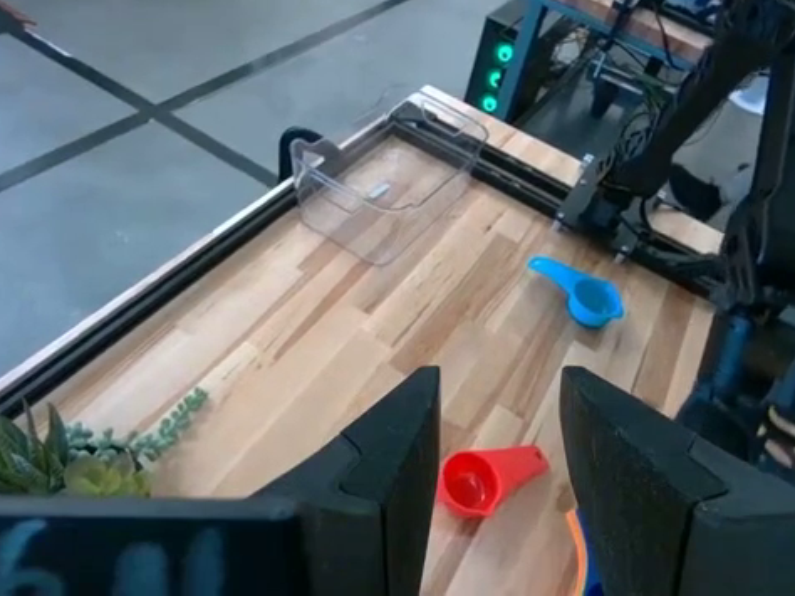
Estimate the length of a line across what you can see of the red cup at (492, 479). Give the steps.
Actual size ~ 5.5 cm
Edge pixels: (490, 450), (495, 509)
Size in the image = sqrt((495 - 490)**2 + (509 - 450)**2) = 59 px
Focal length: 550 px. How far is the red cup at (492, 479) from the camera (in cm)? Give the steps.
Distance = focal length * actual size / size in the image = 550 * 5.5 / 59 = 51.3 cm
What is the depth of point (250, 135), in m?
2.137
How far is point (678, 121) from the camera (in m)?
0.639
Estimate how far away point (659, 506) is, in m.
0.066
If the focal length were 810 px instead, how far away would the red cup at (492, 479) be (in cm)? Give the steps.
Distance = focal length * actual size / size in the image = 810 * 5.5 / 59 = 75.5 cm
